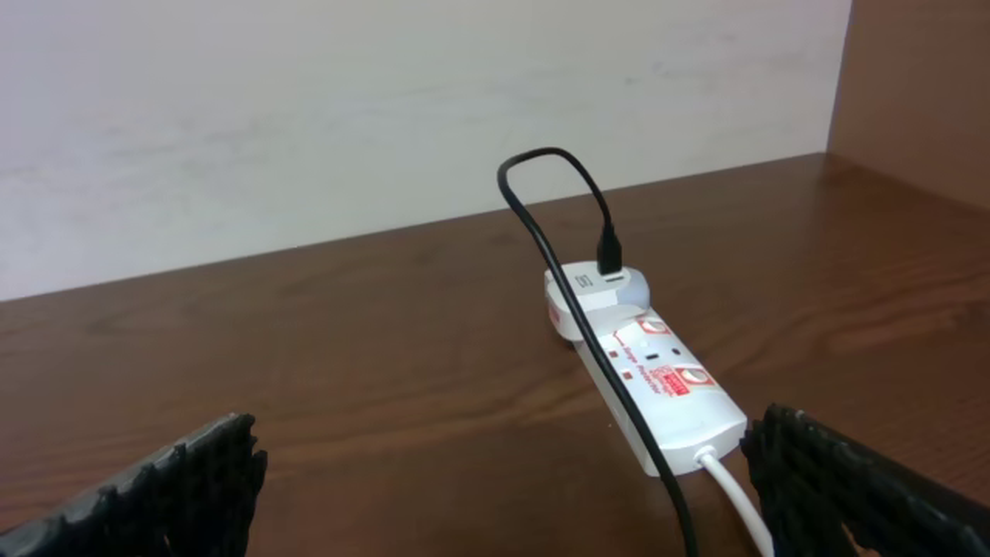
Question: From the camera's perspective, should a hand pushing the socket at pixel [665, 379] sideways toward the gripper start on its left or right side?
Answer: right

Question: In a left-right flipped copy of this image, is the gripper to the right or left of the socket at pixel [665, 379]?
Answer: right

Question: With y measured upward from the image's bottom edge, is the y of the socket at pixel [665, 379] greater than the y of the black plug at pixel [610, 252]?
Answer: no

